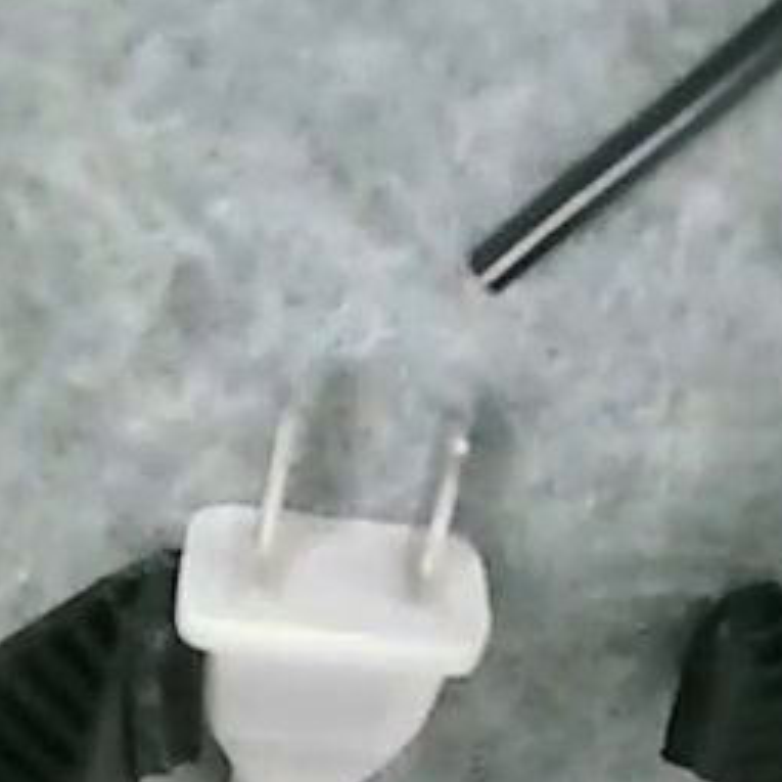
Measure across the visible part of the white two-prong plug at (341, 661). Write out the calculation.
Actual span ≈ 2.3 cm
Endpoints: (205, 682), (487, 640)
Apparent span = √((487 - 205)² + (682 - 640)²) = 285 px
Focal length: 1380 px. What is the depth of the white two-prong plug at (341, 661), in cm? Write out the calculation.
Distance = focal length × actual span / apparent span = 1380 × 2.3 / 285 = 11.1 cm
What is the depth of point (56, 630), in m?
0.107
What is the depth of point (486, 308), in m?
0.107
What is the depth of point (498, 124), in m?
0.100
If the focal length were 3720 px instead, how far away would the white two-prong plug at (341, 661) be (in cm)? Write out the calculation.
Distance = focal length × actual span / apparent span = 3720 × 2.3 / 285 = 30.0 cm
